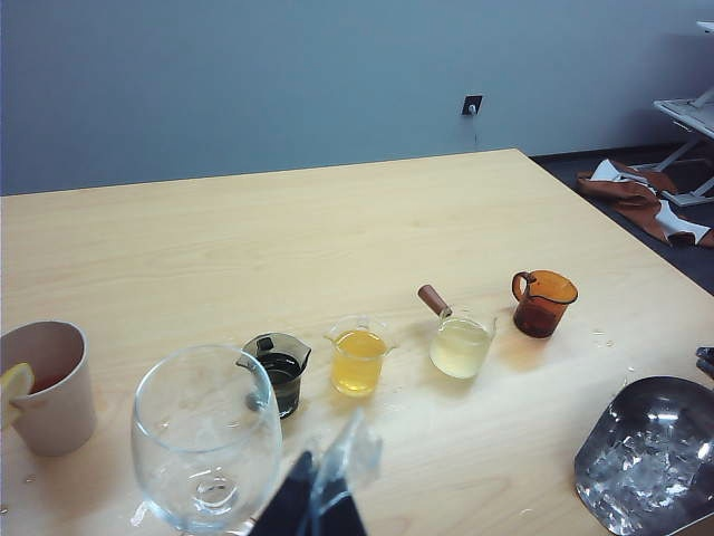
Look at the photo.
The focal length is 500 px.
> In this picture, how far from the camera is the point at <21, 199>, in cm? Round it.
68 centimeters
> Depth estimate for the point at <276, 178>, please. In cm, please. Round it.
81 centimeters
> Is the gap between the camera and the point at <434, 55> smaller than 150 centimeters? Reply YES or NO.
NO
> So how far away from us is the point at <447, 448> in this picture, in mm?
475 millimeters
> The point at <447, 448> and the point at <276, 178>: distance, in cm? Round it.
51 centimeters
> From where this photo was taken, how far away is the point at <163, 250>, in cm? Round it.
64 centimeters
